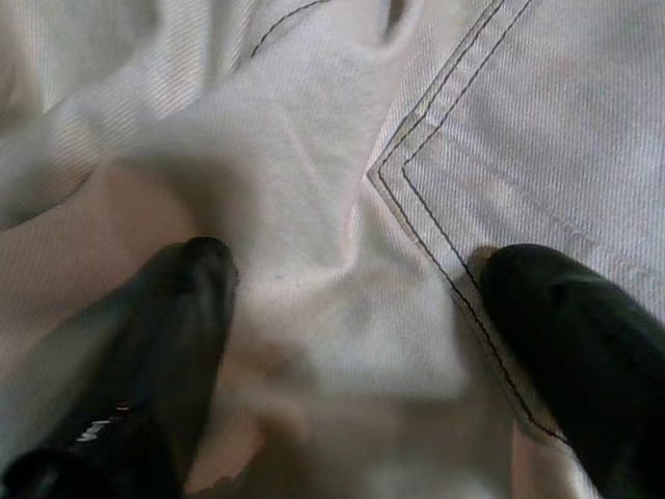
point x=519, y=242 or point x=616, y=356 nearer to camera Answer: point x=616, y=356
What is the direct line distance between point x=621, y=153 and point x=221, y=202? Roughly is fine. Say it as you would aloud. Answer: nine centimetres
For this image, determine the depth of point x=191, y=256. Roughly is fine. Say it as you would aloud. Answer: eight centimetres
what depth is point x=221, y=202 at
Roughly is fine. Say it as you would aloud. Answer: nine centimetres
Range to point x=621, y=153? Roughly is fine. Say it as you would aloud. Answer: nine centimetres
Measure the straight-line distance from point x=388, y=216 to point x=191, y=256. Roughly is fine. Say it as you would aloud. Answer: five centimetres
